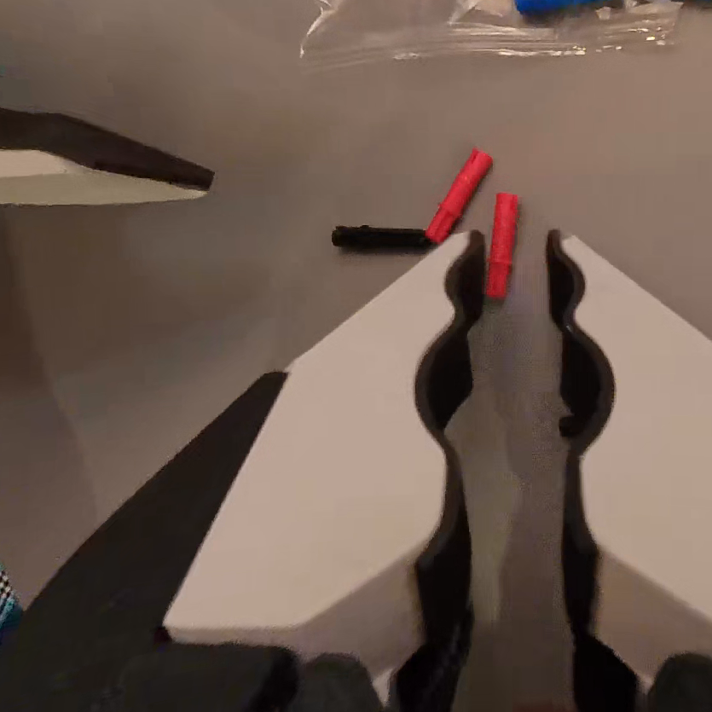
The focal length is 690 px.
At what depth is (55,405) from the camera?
22.6cm

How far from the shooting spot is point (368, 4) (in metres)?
0.169

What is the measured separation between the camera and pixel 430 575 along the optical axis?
7.2 cm

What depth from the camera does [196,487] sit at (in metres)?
0.084

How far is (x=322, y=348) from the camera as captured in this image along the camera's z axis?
102 millimetres

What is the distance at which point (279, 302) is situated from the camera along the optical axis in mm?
187

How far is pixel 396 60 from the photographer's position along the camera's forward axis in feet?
0.546

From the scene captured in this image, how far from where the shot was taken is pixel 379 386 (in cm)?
9.3
